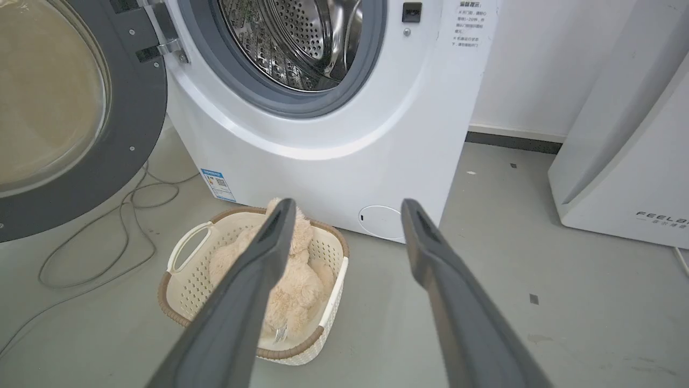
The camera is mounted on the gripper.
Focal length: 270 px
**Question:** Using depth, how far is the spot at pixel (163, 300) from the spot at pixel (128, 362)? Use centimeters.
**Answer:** 21.9

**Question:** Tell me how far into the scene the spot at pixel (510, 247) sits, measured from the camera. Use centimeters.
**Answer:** 61.6

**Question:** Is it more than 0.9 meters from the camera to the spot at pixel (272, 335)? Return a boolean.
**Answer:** false

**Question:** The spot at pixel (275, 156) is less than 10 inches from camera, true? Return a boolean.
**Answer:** false

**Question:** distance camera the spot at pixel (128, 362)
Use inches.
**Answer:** 19.2

